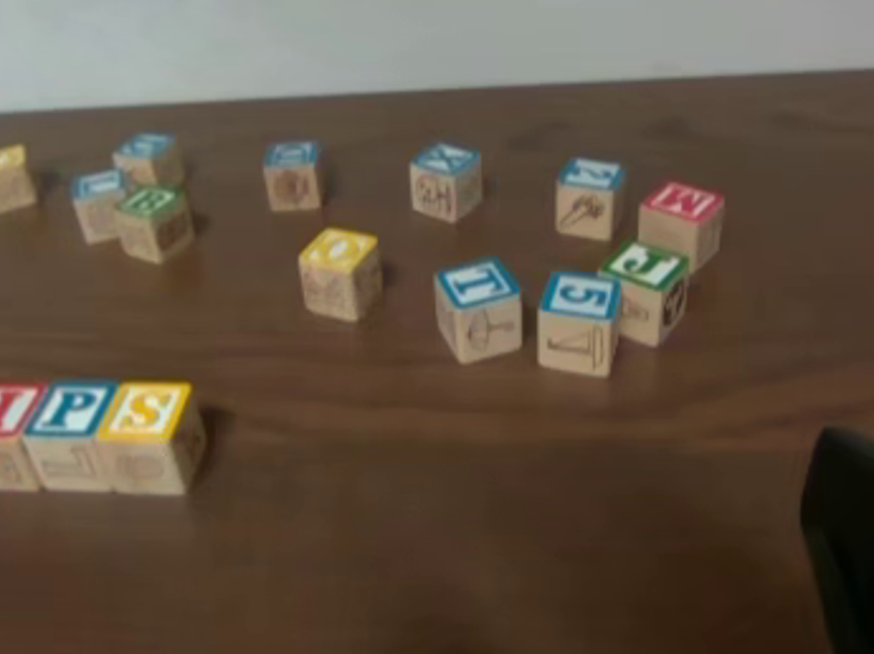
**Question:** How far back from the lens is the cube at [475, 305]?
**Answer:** 348 mm.

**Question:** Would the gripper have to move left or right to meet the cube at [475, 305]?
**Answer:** Right.

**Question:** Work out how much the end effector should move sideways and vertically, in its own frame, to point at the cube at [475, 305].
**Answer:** 43 mm right and 107 mm down.

